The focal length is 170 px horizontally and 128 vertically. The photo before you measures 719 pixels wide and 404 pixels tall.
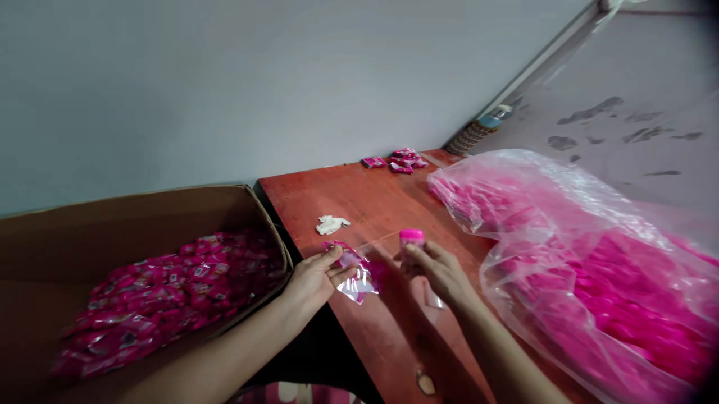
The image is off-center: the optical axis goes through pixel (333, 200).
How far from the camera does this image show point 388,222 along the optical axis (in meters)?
0.43

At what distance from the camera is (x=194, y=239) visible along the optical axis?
60.3 cm

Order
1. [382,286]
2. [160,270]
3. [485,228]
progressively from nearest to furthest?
1. [382,286]
2. [485,228]
3. [160,270]

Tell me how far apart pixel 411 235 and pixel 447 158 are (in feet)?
2.05

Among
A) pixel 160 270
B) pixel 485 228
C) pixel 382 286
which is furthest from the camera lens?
pixel 160 270

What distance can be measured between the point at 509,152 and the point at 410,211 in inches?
10.79

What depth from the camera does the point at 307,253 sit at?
336 millimetres

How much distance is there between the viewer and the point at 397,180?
1.845 ft

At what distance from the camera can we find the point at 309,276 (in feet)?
0.79

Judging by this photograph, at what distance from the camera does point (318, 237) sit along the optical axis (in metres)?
0.37

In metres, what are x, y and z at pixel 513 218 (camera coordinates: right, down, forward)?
(0.428, 0.056, 0.415)

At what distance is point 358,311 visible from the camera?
284 mm

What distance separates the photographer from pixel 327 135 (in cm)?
111.8

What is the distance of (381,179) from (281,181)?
29.8cm

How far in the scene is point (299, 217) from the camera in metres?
0.40

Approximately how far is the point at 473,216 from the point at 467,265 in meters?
0.16

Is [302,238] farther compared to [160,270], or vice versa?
[160,270]

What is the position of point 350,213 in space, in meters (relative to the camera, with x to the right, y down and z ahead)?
(0.040, 0.043, 0.429)

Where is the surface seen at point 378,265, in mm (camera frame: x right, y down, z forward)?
(87, 168, 341)

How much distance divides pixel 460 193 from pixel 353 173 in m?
0.31

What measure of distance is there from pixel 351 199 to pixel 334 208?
64 mm

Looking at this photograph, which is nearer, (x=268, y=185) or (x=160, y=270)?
(x=268, y=185)

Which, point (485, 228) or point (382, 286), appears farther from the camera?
point (485, 228)
